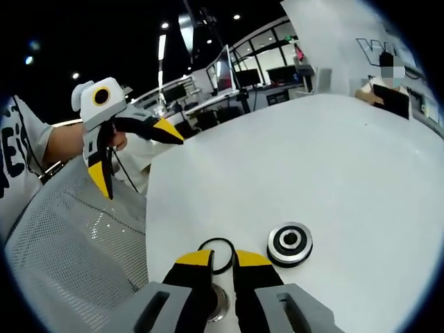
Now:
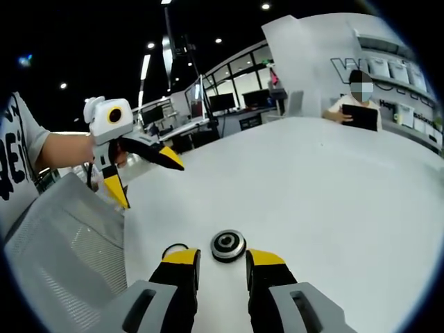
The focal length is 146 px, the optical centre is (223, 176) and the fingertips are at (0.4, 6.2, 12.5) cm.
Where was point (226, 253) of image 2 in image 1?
[290, 255]
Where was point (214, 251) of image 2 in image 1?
[272, 252]
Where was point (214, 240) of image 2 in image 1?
[272, 236]
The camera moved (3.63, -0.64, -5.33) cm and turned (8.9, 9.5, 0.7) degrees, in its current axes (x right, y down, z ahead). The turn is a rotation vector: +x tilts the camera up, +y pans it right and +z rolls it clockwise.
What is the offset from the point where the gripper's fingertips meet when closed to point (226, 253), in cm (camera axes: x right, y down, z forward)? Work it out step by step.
Match in image 1: (290, 255)
Lens distortion: too large to triangulate
Depth: about 14.9 cm
Right of the camera: about 0.3 cm
Down from the camera: about 8.7 cm
Offset = (right, down, depth) - fingertips = (0.3, 8.7, 14.9) - (0.4, 6.2, 12.5) = (-0.1, 2.5, 2.4) cm
Between the fingers? no
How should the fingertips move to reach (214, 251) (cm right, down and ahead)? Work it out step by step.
Match in image 1: (272, 252)
Lens distortion: too large to triangulate
Depth: about 15.6 cm
Right of the camera: about -1.1 cm
Down from the camera: about 8.8 cm
Offset = (right, down, depth) - fingertips = (-1.1, 8.8, 15.6) - (0.4, 6.2, 12.5) = (-1.5, 2.6, 3.1) cm
Between the fingers? no
